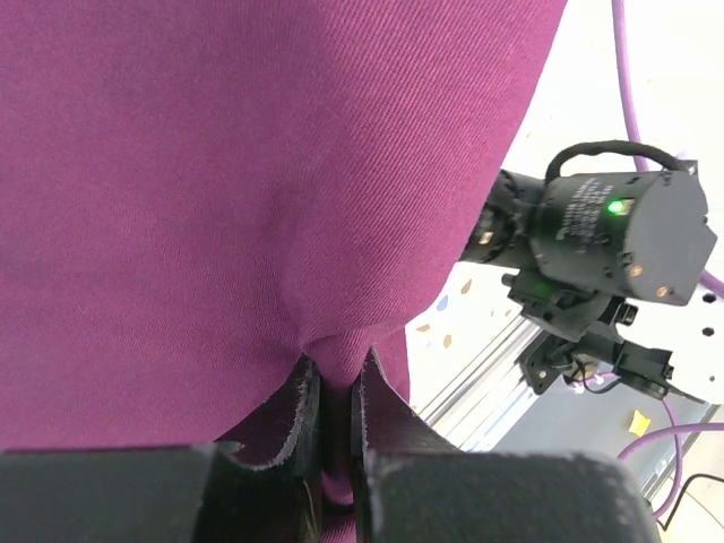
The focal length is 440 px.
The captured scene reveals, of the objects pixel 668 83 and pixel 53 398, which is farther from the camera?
pixel 668 83

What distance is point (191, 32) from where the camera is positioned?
126 mm

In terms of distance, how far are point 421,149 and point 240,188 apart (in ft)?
0.21

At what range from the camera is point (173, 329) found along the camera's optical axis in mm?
149

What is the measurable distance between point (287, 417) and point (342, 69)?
0.246 ft

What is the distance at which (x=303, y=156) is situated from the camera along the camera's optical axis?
0.377ft

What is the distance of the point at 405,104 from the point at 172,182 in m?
0.08

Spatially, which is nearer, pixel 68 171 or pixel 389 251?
pixel 389 251

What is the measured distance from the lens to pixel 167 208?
0.467 feet

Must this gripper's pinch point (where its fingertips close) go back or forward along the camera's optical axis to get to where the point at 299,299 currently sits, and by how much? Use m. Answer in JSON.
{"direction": "back", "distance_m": 0.033}

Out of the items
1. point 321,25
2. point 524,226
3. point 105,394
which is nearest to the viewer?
point 321,25

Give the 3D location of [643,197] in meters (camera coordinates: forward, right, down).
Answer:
(0.175, 0.110, -0.031)

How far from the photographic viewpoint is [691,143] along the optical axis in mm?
601

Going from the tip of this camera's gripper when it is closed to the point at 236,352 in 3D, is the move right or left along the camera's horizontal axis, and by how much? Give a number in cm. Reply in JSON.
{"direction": "left", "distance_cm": 3.6}

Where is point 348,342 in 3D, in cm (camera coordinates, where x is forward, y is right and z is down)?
(10.9, -0.5, 1.7)

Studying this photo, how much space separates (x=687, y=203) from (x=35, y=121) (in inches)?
9.62

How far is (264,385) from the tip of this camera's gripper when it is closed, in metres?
0.03

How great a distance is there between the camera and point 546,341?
52.0cm

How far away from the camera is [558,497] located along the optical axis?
0.102 ft

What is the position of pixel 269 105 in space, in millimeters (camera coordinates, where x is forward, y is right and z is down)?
(121, -28, -47)

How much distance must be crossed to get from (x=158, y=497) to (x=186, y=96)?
131mm

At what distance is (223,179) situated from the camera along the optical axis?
138mm

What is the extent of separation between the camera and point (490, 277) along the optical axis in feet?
1.50

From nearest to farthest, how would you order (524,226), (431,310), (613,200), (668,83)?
(613,200) < (524,226) < (431,310) < (668,83)

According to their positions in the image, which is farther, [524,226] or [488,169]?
[524,226]

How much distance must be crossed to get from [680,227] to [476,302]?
275mm

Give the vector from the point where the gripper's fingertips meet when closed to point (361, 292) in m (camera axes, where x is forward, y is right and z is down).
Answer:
(-0.043, 0.006, -0.020)
